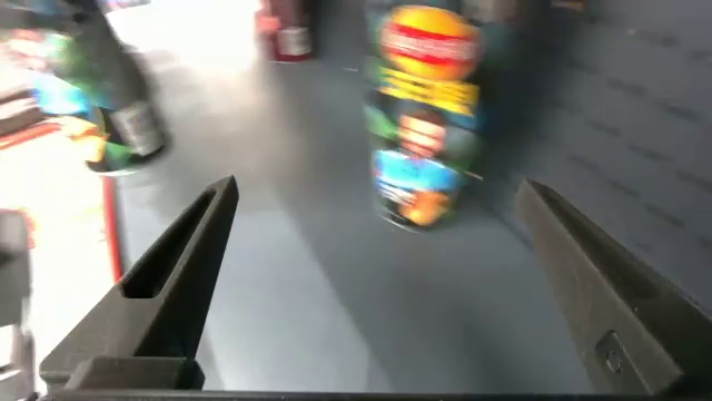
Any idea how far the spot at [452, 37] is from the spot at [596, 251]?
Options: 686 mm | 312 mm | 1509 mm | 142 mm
142 mm

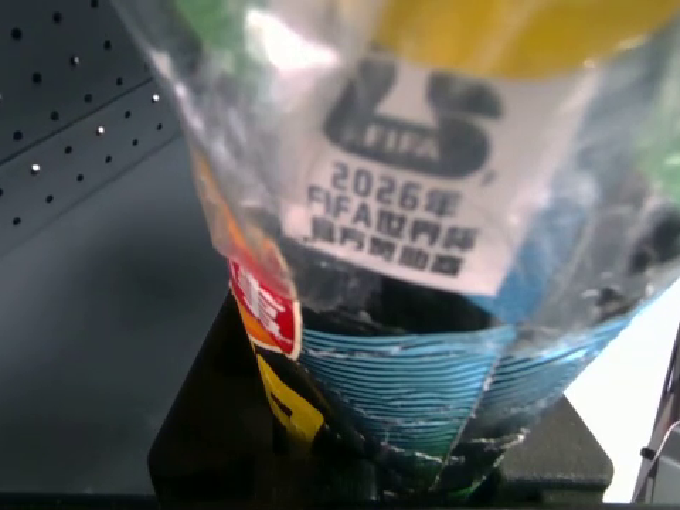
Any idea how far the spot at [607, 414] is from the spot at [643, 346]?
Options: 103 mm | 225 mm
103 mm

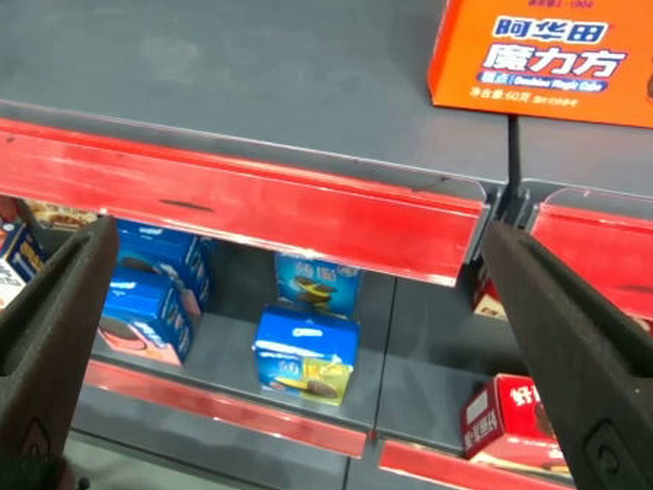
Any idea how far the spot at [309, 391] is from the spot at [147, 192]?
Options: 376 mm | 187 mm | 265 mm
376 mm

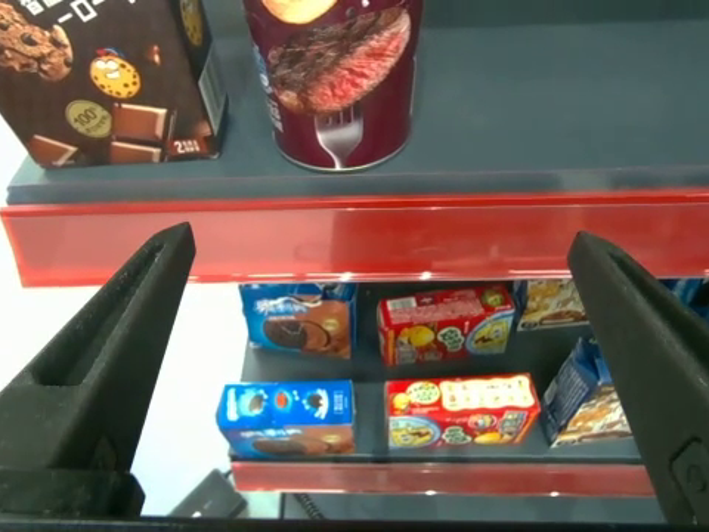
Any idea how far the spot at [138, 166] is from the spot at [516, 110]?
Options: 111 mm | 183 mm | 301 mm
183 mm

